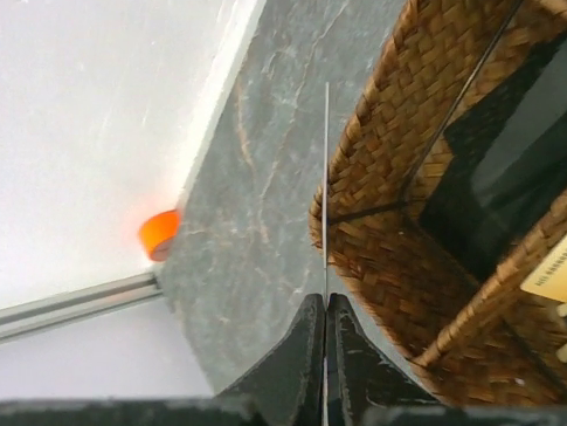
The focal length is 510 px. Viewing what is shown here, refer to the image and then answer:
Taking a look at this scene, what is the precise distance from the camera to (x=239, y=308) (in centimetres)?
50.3

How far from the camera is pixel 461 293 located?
270 mm

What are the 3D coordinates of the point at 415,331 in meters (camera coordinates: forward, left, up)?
(0.236, -0.064, -0.057)

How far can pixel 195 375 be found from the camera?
0.668m

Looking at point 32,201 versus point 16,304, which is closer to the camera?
point 32,201

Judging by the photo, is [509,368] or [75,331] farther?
[75,331]

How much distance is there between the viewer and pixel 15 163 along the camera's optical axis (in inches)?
17.30

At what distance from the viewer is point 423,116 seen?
0.853ft

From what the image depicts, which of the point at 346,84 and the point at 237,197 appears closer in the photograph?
the point at 346,84

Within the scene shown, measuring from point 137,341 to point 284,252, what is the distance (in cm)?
33.9

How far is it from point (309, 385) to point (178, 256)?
0.532 m

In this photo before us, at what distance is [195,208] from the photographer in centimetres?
53.7

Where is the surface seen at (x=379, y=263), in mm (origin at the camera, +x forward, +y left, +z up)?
(263, -51, -27)

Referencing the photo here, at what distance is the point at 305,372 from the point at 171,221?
0.535 meters

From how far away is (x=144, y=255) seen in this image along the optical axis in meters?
0.667

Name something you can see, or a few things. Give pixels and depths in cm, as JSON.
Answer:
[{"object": "thin credit card", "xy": [325, 224], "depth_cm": 24.7}, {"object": "divided basket", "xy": [393, 105], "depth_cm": 23.5}]

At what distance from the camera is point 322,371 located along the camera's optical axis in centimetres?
8.7

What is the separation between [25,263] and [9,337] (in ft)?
0.378
